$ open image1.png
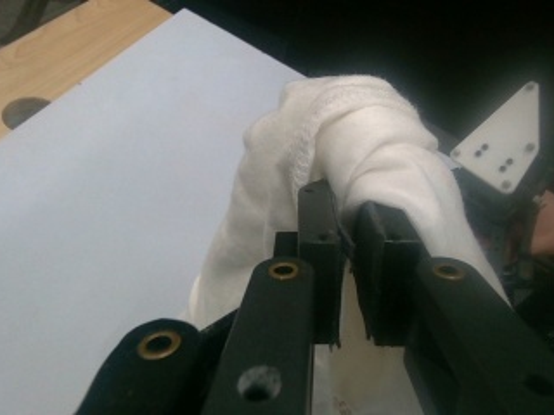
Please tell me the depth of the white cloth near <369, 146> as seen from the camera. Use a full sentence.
The camera is separated from the white cloth near <369, 146> by 11.3 centimetres.
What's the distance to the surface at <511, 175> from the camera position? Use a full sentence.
From the lens, the surface at <511, 175> is about 25.7 centimetres away.
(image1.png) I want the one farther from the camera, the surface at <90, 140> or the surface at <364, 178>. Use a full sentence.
Given the surface at <90, 140> and the surface at <364, 178>, the farther one from the lens is the surface at <90, 140>.
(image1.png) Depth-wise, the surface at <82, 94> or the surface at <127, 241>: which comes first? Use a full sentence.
From the camera's viewpoint, the closer of the surface at <82, 94> and the surface at <127, 241> is the surface at <127, 241>.
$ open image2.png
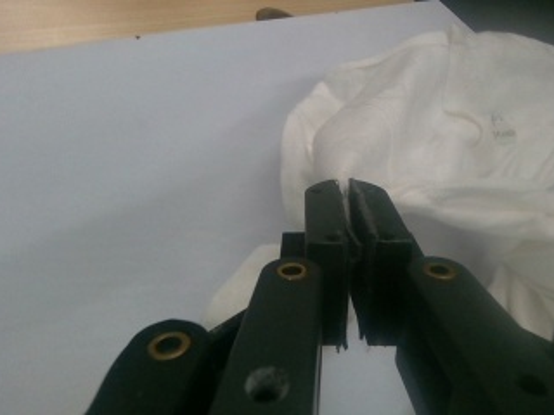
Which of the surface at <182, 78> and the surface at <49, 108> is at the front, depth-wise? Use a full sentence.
Comparing the surface at <182, 78> with the surface at <49, 108>, the nearer to the camera is the surface at <49, 108>.
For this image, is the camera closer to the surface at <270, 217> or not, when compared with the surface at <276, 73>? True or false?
True
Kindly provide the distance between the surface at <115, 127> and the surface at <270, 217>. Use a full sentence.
The distance from the surface at <115, 127> to the surface at <270, 217> is 9.9 centimetres.
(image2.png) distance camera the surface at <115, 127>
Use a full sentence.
The z-distance from the camera to the surface at <115, 127> is 21.2 centimetres.
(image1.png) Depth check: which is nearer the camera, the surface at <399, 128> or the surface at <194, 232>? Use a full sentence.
Of the surface at <399, 128> and the surface at <194, 232>, the lower depth value goes to the surface at <399, 128>.
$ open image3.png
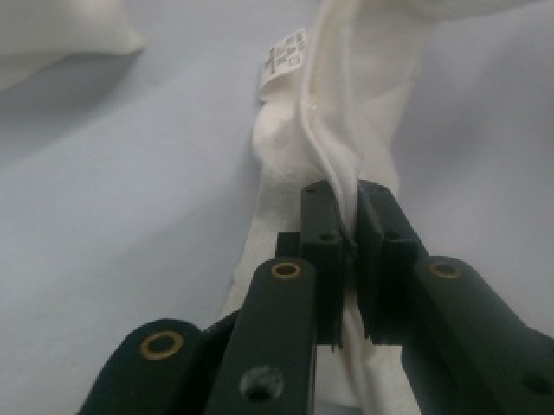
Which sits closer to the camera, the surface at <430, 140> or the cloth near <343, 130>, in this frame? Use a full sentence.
Checking the surface at <430, 140> against the cloth near <343, 130>, the one with less depth is the cloth near <343, 130>.
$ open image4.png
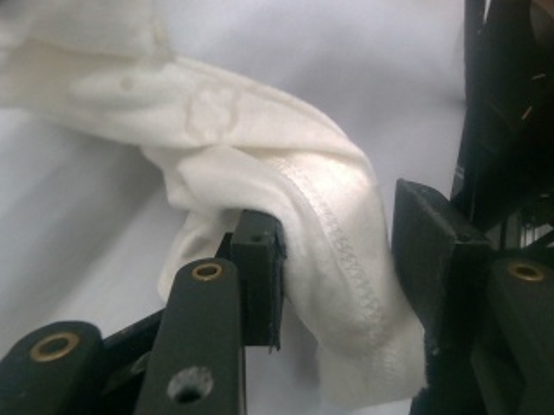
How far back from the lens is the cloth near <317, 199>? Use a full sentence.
The distance from the camera to the cloth near <317, 199> is 9.4 centimetres.
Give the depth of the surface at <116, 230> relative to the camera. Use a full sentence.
The range from the camera to the surface at <116, 230> is 13.7 centimetres.
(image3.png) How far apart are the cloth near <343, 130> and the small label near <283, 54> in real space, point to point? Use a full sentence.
Between the cloth near <343, 130> and the small label near <283, 54>, the distance is 4.2 centimetres.
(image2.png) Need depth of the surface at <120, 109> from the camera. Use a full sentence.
Relative to the camera, the surface at <120, 109> sits at a depth of 21.9 centimetres.
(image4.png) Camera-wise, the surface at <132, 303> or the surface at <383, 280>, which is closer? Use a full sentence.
Of the two, the surface at <132, 303> and the surface at <383, 280>, the one nearest the camera is the surface at <383, 280>.
